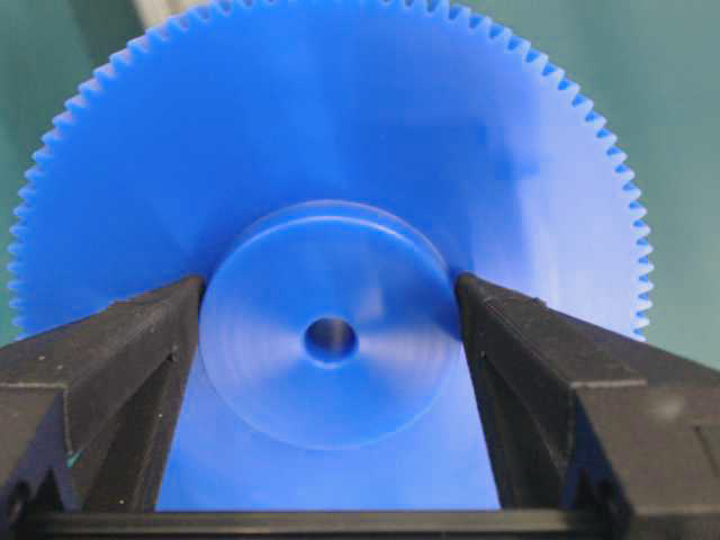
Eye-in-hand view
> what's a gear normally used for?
transmitting rotation or torque
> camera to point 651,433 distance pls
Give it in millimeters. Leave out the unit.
88
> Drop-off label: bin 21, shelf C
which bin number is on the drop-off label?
The label says bin 21.
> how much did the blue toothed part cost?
Can't tell its price from a photo.
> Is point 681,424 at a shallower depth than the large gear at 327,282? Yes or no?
yes
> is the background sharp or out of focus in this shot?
The background is blurry and out of focus.
